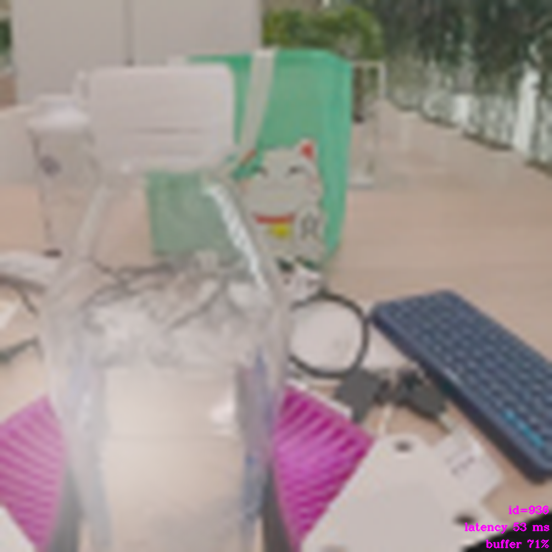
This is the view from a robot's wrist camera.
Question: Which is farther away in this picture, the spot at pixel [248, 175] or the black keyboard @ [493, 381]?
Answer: spot at pixel [248, 175]

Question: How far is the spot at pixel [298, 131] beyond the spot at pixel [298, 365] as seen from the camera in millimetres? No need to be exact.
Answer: 114

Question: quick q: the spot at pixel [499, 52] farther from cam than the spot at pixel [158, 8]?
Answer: yes

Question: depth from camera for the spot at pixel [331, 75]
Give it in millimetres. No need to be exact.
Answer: 540

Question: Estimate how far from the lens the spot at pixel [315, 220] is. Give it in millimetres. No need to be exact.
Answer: 570

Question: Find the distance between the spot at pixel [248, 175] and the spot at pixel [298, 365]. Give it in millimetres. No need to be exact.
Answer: 240

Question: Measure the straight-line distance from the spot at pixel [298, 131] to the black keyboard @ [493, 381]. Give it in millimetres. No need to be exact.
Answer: 343

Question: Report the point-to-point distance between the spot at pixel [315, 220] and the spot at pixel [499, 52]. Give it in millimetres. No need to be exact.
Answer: 3194

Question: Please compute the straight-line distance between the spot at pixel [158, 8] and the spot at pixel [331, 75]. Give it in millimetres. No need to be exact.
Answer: 2463

